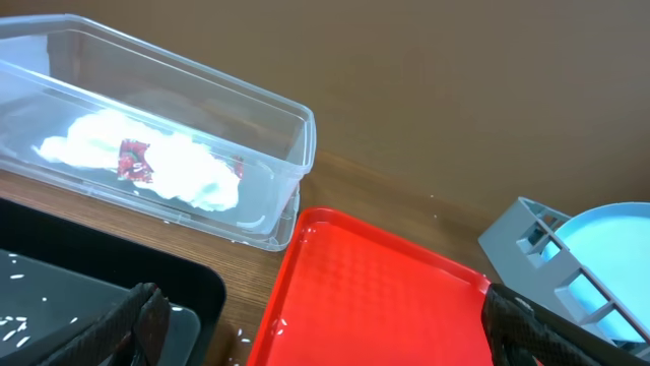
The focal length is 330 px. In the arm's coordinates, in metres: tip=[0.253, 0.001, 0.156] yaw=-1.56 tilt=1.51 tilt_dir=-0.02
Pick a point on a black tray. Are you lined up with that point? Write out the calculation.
Black tray: pixel (82, 265)
Spot straight below the gripper: below the image
Offset right in the image ≈ -0.128 m
Offset up in the image ≈ 0.116 m
Image right, in the arm's axes = (cos(yaw), sin(yaw)) = (cos(-1.56), sin(-1.56)) = (0.011, -1.000)
Image up, in the arm's axes = (-sin(yaw), cos(yaw)) = (1.000, 0.011)
Move = offset right * image right + offset up * image up = -0.128 * (0.011, -1.000) + 0.116 * (1.000, 0.011) = (0.115, 0.129) m
Target = tip + move = (0.253, 0.001) + (0.115, 0.129) = (0.368, 0.130) m
Distance to move = sqrt(0.115^2 + 0.129^2) = 0.173 m
Lined up (within 0.02 m)? 0.173 >= 0.02, so no
